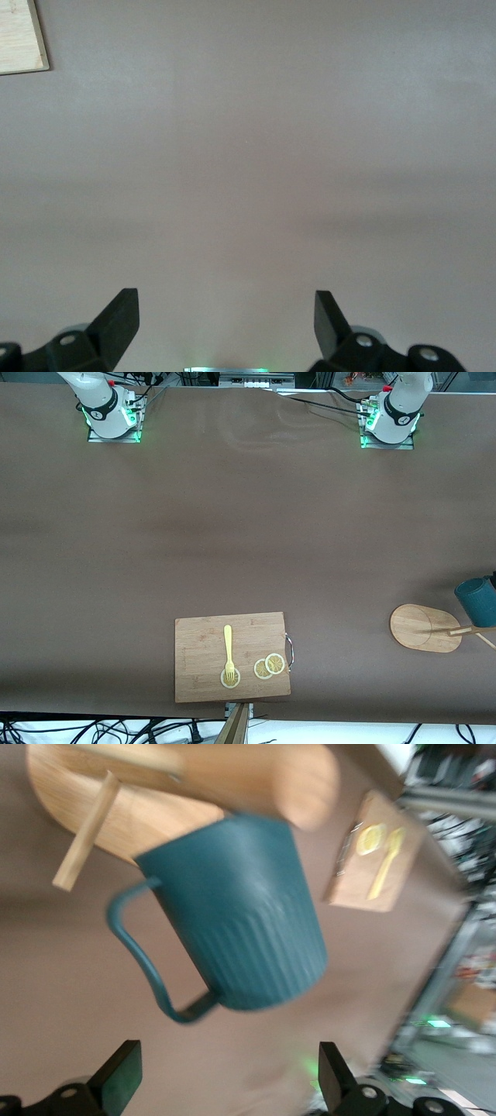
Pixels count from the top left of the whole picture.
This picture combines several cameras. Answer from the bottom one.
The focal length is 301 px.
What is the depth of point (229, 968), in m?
0.154
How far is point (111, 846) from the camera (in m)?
0.326
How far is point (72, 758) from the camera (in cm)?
27.1
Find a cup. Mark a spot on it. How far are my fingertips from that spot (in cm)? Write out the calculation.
Where the fingertips would meet: pixel (231, 1046), depth ≈ 16.4 cm
Cup: pixel (240, 914), depth ≈ 14.1 cm
Forward = object depth − fingertip depth = 14.1 − 16.4 = -2.3 cm
Right of the fingertips ≈ 0.6 cm
Down from the fingertips ≈ -7.1 cm
Distance = √(forward² + right² + down²) = √((-2.3)² + 0.6² + (-7.1)²) = 7.5 cm
